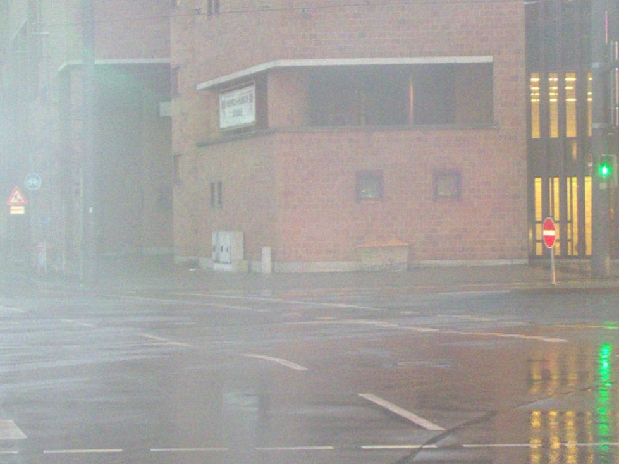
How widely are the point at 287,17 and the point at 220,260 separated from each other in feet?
43.8

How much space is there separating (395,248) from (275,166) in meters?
6.34

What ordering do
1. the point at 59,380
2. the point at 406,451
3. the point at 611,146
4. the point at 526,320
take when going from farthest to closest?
the point at 59,380 → the point at 611,146 → the point at 526,320 → the point at 406,451

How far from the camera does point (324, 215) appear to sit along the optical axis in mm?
67117

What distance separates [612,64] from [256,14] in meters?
16.8

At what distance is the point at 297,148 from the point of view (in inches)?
2642

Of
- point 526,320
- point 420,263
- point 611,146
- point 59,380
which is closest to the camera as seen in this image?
point 526,320

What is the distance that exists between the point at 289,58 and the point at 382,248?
22.3 ft

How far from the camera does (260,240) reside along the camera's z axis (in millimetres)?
71572

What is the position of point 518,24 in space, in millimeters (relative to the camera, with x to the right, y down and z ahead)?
(6436, -6346, 66834)

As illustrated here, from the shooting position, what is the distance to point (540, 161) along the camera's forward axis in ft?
219

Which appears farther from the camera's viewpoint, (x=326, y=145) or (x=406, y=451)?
(x=326, y=145)

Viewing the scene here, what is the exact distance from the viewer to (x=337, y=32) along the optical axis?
67064 mm

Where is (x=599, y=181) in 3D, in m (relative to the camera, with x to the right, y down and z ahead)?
(8.87, -1.55, 66.46)

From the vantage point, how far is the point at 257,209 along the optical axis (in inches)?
2860

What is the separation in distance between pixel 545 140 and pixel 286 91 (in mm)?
8391

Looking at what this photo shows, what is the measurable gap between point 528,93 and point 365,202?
6013mm

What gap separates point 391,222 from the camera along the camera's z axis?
67.0 meters

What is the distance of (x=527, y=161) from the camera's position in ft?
219

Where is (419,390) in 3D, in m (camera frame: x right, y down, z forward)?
(3.39, 4.85, 66.96)

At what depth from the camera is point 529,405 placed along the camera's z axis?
66.9 metres

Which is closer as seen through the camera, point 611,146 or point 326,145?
point 611,146

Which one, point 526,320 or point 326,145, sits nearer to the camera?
point 526,320
